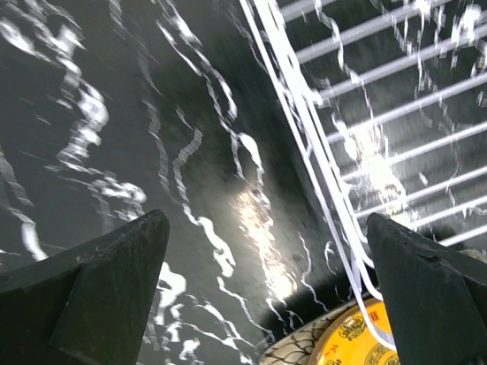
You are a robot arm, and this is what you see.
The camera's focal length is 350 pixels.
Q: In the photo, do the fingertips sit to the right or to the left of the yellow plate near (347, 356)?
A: Left
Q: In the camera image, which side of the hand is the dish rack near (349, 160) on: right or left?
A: Right
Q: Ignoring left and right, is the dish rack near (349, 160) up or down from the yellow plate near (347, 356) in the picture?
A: Up
